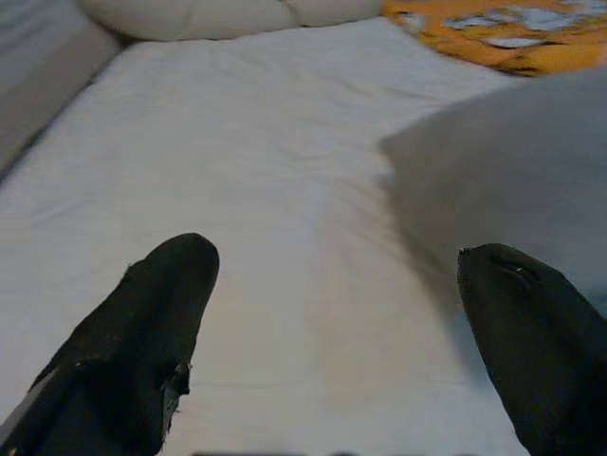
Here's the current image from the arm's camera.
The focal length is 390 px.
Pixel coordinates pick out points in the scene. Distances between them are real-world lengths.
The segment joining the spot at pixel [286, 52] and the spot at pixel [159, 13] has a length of 13.8 inches.
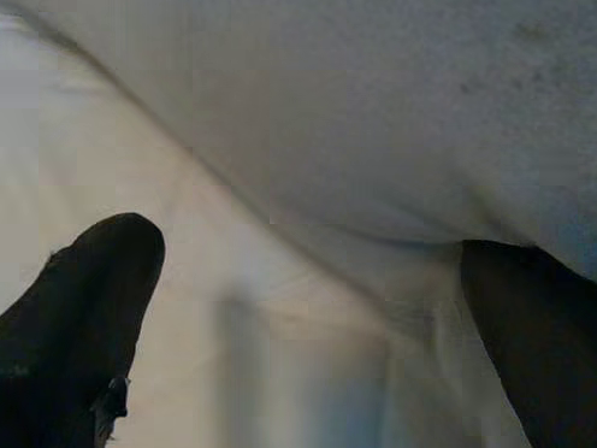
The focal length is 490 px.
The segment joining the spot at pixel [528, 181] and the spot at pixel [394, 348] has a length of 4.8 inches.
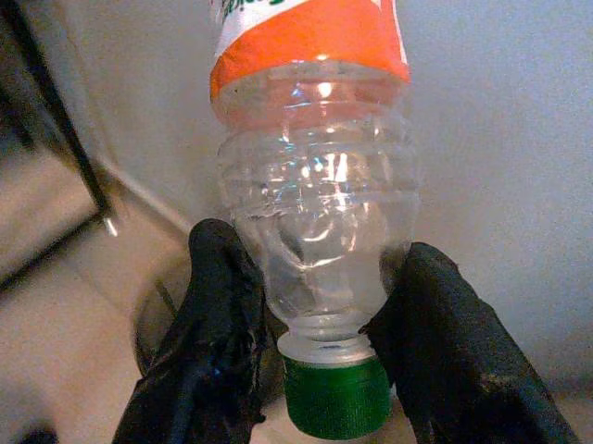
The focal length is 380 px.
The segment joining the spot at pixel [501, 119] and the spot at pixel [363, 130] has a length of 9.4 inches.
